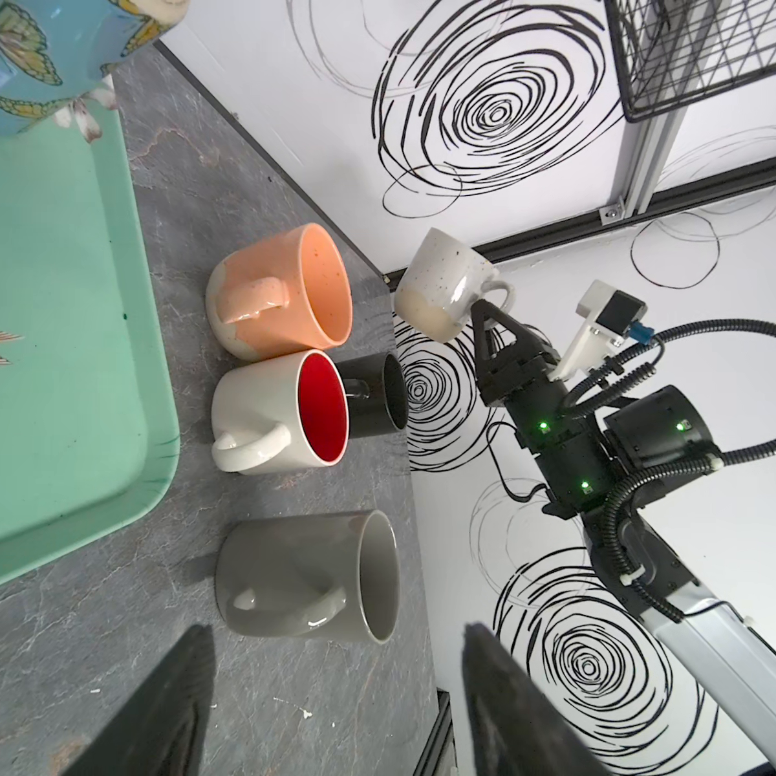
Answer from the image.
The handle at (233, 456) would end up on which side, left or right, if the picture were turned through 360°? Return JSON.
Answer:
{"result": "left"}
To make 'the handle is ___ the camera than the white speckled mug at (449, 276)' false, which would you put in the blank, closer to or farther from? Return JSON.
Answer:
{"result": "farther from"}
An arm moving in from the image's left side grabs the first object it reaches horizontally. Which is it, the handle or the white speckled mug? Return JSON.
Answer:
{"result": "the handle"}
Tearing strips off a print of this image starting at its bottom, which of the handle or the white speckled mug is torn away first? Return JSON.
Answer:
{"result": "the handle"}
